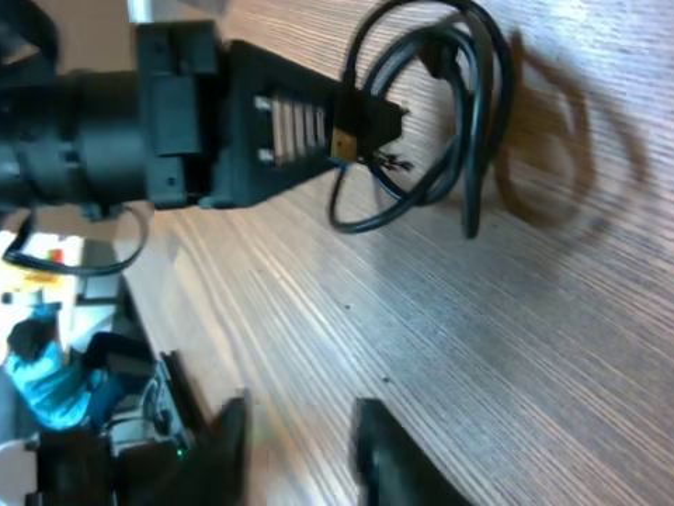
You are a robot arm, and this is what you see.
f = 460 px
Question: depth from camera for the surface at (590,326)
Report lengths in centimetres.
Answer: 18.1cm

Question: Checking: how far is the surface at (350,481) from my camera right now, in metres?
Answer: 0.287m

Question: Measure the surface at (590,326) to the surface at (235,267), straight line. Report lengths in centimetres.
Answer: 31.1cm

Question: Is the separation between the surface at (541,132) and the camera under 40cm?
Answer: Yes

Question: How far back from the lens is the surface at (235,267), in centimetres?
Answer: 42.4cm

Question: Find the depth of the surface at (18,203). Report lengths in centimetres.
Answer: 17.9cm

